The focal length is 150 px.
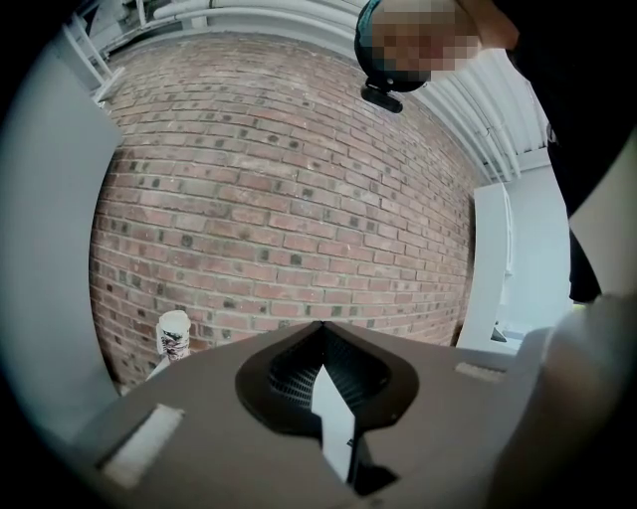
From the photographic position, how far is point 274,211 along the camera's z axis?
459 millimetres

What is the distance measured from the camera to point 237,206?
0.42 meters

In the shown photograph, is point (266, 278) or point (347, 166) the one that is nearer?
point (266, 278)

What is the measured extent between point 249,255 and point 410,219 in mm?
703

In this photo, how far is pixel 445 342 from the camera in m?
0.84

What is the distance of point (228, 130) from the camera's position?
1.283 ft

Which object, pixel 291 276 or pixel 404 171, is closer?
pixel 291 276

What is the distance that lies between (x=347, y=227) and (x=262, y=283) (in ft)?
1.16

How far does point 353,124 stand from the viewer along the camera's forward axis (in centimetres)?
54.4

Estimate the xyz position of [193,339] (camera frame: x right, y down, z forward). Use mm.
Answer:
(-425, 297, 374)

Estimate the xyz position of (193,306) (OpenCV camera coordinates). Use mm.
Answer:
(-401, 176, 380)

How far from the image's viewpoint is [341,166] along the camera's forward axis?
52.8 centimetres

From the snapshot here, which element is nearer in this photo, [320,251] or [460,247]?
[320,251]

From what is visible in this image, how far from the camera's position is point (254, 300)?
44.4cm

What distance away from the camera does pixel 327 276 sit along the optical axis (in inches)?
20.49

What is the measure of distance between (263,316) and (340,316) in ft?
0.92

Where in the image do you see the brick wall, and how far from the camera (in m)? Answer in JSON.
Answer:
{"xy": [279, 200], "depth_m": 0.461}

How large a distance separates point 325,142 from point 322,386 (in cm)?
86.6
